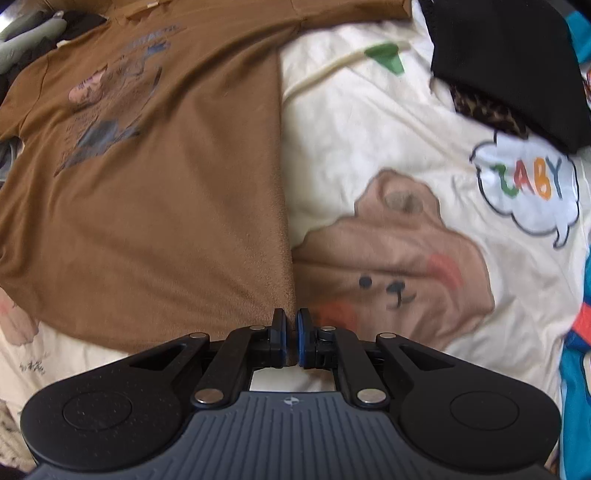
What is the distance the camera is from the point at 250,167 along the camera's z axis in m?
0.256

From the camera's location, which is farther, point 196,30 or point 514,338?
point 196,30

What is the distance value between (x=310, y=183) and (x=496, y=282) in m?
0.194

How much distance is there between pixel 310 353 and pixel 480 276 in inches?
7.50

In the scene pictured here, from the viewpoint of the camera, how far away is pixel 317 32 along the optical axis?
0.949 feet

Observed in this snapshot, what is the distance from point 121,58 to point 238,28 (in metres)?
0.218

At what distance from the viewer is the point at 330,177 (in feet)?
0.828

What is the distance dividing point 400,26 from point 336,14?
0.088 metres

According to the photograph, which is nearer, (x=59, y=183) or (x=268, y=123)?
(x=268, y=123)

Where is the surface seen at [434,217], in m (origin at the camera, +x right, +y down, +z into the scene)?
(0.124, -0.021, 0.227)

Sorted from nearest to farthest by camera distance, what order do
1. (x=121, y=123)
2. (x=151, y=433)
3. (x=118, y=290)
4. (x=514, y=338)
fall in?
(x=151, y=433)
(x=514, y=338)
(x=118, y=290)
(x=121, y=123)

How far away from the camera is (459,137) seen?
23.7 cm

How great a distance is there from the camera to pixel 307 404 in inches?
2.12

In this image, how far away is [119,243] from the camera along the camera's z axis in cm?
26.2

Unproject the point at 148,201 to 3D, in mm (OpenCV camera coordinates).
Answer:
(-157, -43, 267)

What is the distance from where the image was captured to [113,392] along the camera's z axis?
49mm

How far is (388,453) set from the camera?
0.038m
